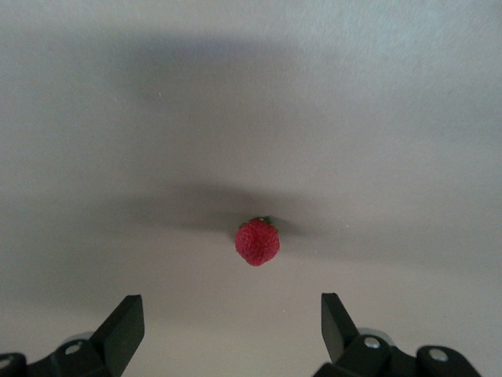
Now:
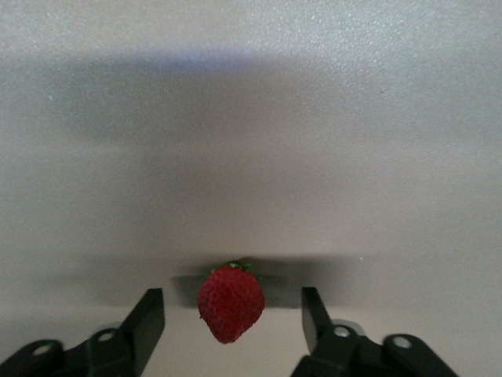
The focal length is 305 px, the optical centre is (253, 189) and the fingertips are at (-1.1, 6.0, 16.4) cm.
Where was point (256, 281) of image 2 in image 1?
[275, 231]
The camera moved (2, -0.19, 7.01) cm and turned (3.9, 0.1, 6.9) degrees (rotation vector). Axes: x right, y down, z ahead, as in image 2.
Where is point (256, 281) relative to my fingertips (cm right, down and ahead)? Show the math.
In image 1: (275, 231)
Lens distortion: small
Corrected for the turn = (275, 231) rotated by (-3.9, -0.1, -6.9) degrees = (281, 249)
Shift in y = 249 - 281 = -32 px
Pixels from centre = 249 - 189 = 60 px
Depth = (focal length * move down - pixels from centre * move ahead) / shift = (305 * (-0.19) - 60 * 7.01) / (-32) = (-57.95 - 420.6) / (-32) = -478.55 / (-32) = 15.0 cm
Right of the camera = (x - centre x) * depth / focal length = (256 - 253) * 15.0 / 305 = 0.1 cm
Down from the camera = (y - centre y) * depth / focal length = (281 - 189) * 15.0 / 305 = 4.5 cm
Offset = (right, down, depth) - fingertips = (0.1, 4.5, 15.0) - (-1.1, 6.0, 16.4) = (1.2, -1.5, -1.4) cm
Would closing now pinch that exact spot? maybe
